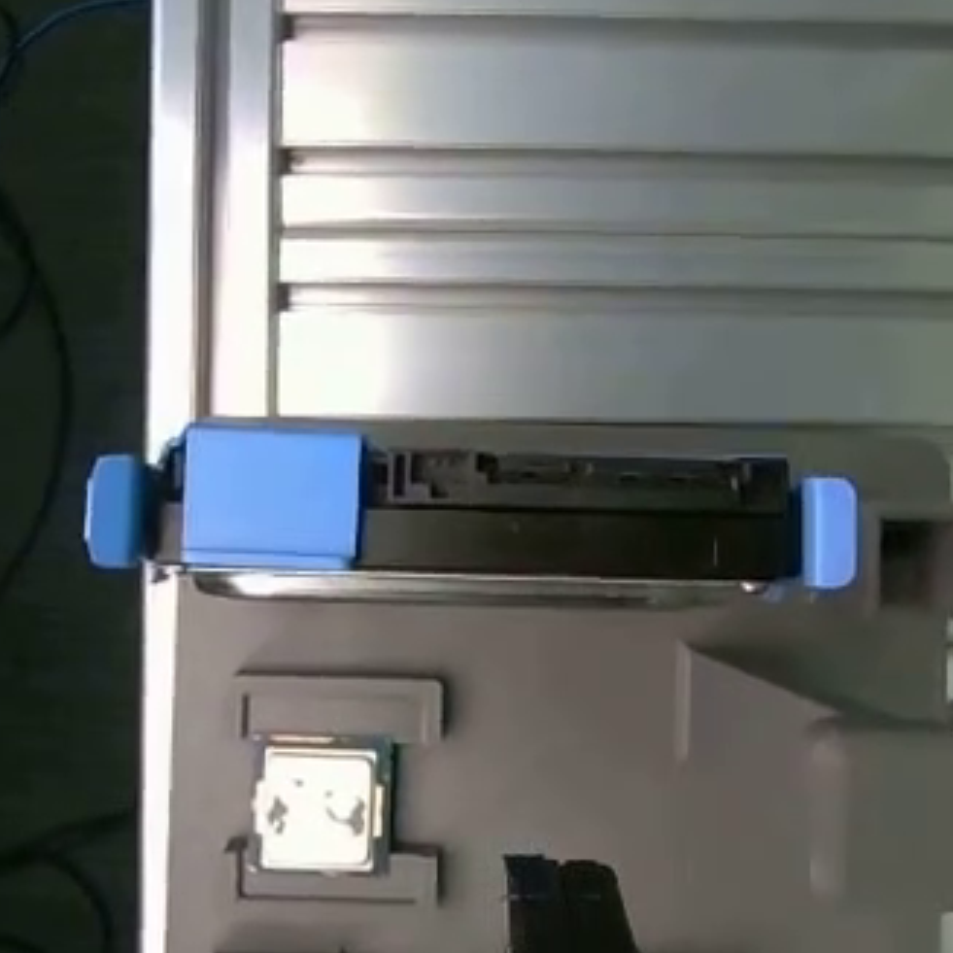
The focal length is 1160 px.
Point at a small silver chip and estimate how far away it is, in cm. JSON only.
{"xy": [322, 797], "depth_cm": 30.6}
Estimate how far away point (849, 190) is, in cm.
33.3
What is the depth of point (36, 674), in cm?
112.0
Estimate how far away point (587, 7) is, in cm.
33.2
